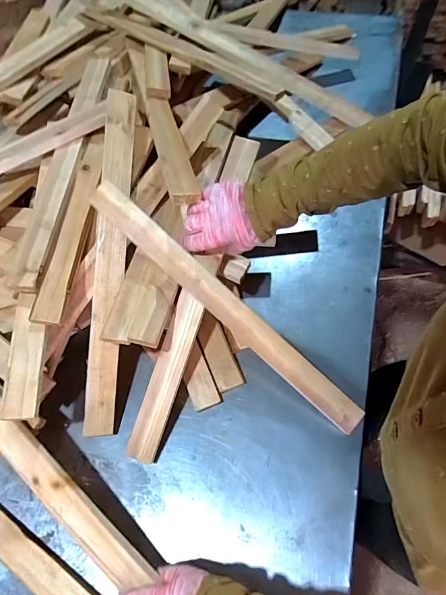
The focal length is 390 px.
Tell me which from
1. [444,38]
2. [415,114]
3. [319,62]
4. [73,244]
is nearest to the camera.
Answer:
[415,114]

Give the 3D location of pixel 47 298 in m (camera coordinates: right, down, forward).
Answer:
(-0.227, 0.002, 0.506)

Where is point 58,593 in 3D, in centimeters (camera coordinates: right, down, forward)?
(-19.9, 36.1, 46.5)

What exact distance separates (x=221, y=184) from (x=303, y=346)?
273 mm

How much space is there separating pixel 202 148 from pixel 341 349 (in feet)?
1.366

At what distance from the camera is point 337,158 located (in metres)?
0.430

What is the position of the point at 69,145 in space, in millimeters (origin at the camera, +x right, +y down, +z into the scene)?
(-247, -243, 636)

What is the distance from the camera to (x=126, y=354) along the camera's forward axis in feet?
1.866

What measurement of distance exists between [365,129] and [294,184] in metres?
0.097

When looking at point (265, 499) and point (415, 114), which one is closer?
point (415, 114)

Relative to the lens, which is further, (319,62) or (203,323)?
(319,62)

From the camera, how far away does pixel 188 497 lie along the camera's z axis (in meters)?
0.532

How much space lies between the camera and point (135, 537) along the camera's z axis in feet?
1.659

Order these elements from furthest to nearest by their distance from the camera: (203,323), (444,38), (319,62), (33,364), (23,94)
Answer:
(444,38) → (319,62) → (23,94) → (203,323) → (33,364)

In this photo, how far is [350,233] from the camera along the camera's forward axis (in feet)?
2.321

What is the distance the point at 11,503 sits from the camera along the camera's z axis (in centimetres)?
53.3

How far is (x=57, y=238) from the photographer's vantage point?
0.546 m

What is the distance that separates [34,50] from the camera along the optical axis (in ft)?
2.486

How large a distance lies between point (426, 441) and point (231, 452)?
1.117 ft

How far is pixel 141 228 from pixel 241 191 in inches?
5.74

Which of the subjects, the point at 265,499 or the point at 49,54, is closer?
the point at 265,499

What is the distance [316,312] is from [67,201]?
16.59 inches

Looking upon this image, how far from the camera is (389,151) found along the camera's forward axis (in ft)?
1.298
